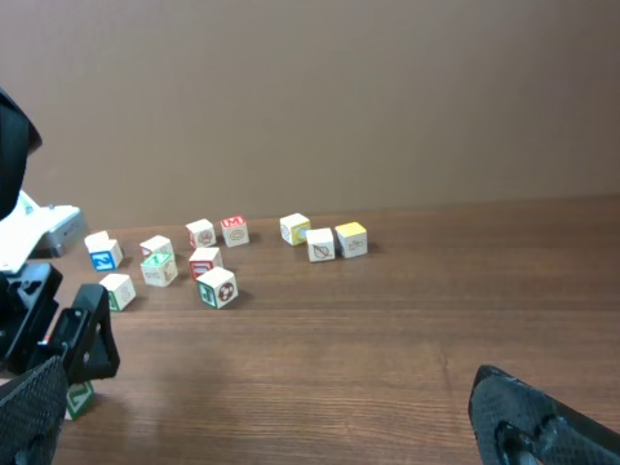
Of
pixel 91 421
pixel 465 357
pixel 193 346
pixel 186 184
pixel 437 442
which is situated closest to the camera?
pixel 437 442

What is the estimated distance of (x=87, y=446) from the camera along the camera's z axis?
294 mm

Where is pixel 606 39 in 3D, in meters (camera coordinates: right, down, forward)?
(0.348, -0.228, 0.527)

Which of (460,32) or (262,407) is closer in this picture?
(262,407)

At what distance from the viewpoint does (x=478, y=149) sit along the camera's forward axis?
59.1cm

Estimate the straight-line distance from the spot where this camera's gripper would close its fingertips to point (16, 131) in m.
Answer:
0.194

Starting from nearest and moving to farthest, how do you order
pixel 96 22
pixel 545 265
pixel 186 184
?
pixel 545 265, pixel 96 22, pixel 186 184

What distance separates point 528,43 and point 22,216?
573 millimetres

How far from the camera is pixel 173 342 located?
39.3cm

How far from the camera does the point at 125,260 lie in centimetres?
55.8

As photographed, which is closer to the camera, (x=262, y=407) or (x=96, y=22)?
(x=262, y=407)

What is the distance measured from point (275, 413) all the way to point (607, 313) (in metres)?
0.302

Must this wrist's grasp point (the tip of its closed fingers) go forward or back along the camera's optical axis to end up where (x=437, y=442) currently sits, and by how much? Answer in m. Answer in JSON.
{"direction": "forward", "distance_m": 0.192}

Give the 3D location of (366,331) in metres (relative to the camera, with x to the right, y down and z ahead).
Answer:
(0.050, 0.091, 0.391)

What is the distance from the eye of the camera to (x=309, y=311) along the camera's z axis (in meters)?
0.423

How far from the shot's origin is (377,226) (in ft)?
1.922

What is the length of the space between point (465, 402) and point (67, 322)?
278 millimetres

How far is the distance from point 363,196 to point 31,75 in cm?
51.0

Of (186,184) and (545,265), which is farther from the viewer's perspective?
(186,184)

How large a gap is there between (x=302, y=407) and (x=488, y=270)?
0.856ft

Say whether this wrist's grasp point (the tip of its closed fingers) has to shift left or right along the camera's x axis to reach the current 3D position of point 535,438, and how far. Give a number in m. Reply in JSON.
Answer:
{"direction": "right", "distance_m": 0.049}

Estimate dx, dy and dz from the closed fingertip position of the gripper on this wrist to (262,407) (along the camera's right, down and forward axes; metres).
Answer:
(-0.027, 0.100, 0.225)

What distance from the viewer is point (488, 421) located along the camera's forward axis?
0.300 ft

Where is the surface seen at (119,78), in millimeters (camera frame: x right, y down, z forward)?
(-265, -215, 557)

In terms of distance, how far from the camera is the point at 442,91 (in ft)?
1.831

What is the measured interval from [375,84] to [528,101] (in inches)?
7.71

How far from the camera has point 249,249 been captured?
0.553 m
